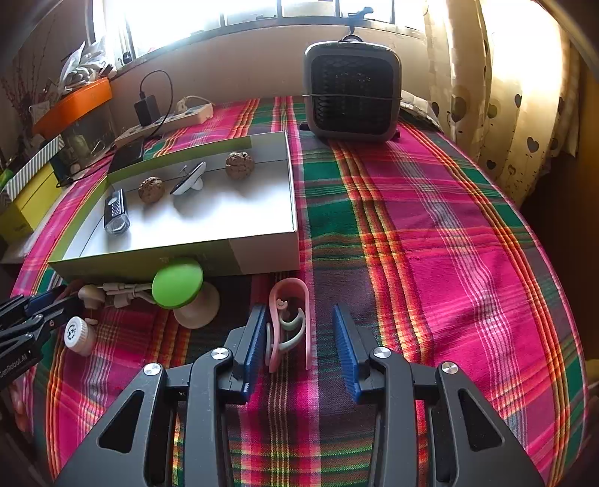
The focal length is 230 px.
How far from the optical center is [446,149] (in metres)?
0.271

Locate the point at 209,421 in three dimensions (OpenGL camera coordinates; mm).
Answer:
(-24, -45, -46)

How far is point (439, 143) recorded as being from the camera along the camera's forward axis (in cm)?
28.4

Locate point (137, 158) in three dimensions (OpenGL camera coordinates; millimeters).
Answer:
(-268, 155, -293)

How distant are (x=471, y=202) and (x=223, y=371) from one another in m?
0.258

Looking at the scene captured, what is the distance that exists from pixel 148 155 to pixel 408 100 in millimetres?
469

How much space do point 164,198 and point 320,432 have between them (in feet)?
0.809

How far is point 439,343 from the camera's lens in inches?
4.27

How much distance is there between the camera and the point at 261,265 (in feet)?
0.454

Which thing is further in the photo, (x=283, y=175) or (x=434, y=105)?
(x=434, y=105)

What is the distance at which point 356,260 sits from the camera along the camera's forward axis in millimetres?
152

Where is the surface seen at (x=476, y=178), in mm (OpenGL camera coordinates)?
(232, 95, -222)

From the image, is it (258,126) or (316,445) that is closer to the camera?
(316,445)

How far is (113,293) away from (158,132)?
0.413m

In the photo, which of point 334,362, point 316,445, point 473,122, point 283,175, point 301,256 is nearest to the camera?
point 316,445

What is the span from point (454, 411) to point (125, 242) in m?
0.257

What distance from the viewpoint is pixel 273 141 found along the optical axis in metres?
0.220

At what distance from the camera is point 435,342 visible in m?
0.109

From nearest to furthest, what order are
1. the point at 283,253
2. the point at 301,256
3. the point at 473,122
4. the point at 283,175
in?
the point at 283,253
the point at 301,256
the point at 283,175
the point at 473,122

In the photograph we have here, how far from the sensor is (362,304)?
13.2 cm

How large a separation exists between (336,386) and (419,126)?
0.427 meters

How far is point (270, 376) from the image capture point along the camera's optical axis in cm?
10.8

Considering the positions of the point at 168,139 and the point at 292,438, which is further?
the point at 168,139
